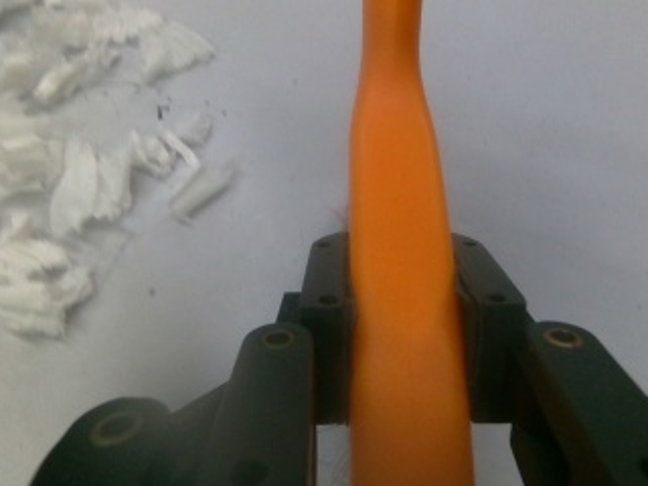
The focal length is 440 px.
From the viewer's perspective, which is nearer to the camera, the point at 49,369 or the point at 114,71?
the point at 49,369

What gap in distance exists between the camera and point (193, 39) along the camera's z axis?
0.723 feet

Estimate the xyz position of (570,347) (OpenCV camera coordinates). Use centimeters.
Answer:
(3.7, 1.6, 6.4)

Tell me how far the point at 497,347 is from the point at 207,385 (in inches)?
4.35

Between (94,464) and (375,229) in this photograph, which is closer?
(94,464)

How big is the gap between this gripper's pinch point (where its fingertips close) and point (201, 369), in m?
0.08

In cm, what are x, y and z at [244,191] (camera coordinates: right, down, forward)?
(-3.3, -2.1, 18.5)

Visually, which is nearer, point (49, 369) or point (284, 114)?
point (49, 369)

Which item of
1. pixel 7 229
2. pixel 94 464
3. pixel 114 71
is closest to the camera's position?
pixel 94 464

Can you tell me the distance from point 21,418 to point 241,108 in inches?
5.74

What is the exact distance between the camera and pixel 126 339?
163mm

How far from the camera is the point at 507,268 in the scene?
162mm

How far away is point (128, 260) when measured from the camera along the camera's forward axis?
0.578 ft

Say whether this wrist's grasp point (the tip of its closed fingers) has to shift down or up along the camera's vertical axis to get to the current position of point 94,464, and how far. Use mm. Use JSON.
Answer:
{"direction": "down", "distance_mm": 20}

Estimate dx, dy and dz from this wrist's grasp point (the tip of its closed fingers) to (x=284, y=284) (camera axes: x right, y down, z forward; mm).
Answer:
(-31, 9, 55)

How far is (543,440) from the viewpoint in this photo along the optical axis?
0.06m

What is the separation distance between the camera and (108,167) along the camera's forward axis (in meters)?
0.20

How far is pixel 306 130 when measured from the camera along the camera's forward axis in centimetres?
19.6

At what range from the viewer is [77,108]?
0.694 ft

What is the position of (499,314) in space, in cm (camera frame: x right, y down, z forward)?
(2.9, 1.2, 7.2)

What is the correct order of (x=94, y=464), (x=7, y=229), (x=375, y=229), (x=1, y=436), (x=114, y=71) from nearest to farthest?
(x=94, y=464), (x=375, y=229), (x=1, y=436), (x=7, y=229), (x=114, y=71)

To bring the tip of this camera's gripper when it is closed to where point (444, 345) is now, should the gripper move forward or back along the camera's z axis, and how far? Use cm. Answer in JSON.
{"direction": "back", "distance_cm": 3.6}

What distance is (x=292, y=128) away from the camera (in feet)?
0.65

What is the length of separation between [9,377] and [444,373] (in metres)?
0.16

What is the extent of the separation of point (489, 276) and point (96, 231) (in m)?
0.16

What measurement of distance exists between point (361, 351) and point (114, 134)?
0.569 ft

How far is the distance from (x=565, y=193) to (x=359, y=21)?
13.3 cm
